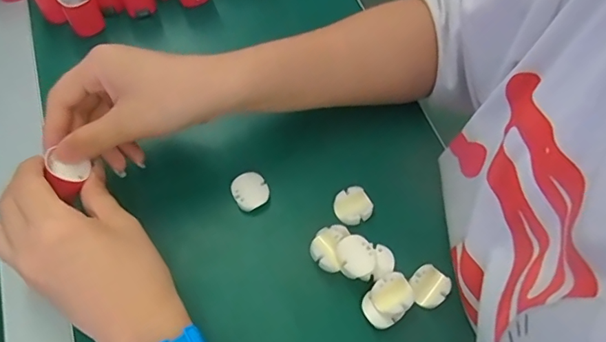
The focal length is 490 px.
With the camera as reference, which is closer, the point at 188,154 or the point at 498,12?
the point at 498,12

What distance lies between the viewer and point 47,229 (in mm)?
250

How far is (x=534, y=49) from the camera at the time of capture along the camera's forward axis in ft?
0.920

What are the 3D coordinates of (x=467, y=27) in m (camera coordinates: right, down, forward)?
(0.115, -0.100, 0.340)

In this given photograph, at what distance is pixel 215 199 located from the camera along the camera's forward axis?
36.4 centimetres

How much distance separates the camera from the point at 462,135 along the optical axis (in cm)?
34.7

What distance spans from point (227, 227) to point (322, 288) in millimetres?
81

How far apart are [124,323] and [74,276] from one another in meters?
0.036

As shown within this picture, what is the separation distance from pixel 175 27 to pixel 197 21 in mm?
22

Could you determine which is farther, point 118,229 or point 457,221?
point 457,221

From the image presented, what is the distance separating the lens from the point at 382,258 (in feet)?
1.096

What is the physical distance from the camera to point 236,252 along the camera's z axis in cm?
34.5

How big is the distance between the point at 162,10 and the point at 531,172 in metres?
0.352

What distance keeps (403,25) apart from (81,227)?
262mm

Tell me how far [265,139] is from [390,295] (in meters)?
0.158

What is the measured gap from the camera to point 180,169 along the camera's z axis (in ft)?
1.213

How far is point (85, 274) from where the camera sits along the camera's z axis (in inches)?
10.04

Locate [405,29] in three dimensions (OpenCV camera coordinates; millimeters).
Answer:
(77, -106, 367)

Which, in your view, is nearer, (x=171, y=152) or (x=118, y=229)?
(x=118, y=229)

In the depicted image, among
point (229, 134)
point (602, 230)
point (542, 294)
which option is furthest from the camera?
point (229, 134)

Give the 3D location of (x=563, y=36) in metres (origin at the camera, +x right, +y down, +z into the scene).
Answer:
(0.139, -0.072, 0.259)

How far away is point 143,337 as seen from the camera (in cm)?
26.1

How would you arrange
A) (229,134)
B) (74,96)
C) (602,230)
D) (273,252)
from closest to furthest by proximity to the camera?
1. (602,230)
2. (74,96)
3. (273,252)
4. (229,134)
